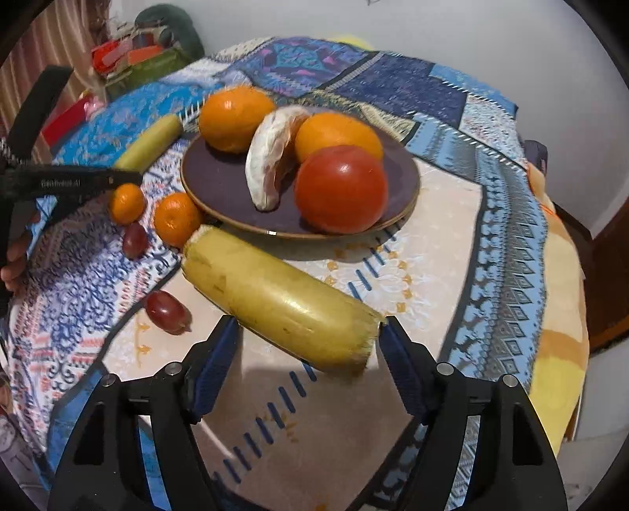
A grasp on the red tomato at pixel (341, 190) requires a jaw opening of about 0.05m.
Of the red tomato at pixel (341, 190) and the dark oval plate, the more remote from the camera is the dark oval plate.
